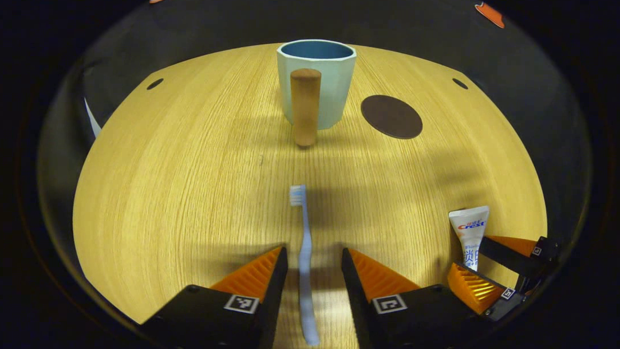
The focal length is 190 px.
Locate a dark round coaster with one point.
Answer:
(391, 116)

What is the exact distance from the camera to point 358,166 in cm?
18.7

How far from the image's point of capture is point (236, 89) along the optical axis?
0.253m

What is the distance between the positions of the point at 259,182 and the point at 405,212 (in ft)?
0.495

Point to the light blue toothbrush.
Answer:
[304,239]

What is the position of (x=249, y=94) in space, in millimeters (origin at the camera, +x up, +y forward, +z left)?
(138, 244, 93)

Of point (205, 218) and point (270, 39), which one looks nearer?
point (205, 218)

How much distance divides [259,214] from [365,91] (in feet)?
0.816

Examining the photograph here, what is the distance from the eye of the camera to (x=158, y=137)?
206 millimetres

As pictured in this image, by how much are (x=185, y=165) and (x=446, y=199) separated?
1.036ft

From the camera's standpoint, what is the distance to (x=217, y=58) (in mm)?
333

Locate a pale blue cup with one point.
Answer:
(316, 87)

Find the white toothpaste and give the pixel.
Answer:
[470,226]

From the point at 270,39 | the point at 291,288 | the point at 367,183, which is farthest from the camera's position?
the point at 270,39

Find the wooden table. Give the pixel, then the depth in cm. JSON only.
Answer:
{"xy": [177, 182], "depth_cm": 17.6}

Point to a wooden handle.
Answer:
[305,108]

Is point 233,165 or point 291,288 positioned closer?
point 291,288

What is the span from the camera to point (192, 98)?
247 millimetres

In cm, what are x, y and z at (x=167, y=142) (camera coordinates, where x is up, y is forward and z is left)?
(5.2, 20.2, 20.7)

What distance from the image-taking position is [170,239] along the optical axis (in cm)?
14.5

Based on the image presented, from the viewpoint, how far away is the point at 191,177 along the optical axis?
17.9cm

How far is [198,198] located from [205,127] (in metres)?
0.114

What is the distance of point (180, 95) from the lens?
25.6 cm
